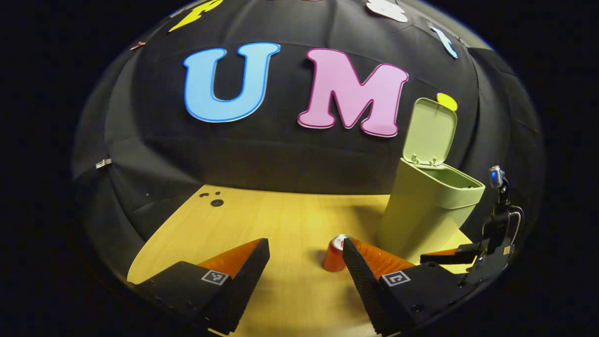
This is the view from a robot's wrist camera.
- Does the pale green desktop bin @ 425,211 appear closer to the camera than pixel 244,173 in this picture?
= yes
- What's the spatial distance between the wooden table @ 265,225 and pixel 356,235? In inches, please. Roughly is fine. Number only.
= 11
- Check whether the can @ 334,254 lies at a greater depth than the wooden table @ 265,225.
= no
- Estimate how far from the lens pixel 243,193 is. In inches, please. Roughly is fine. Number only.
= 25
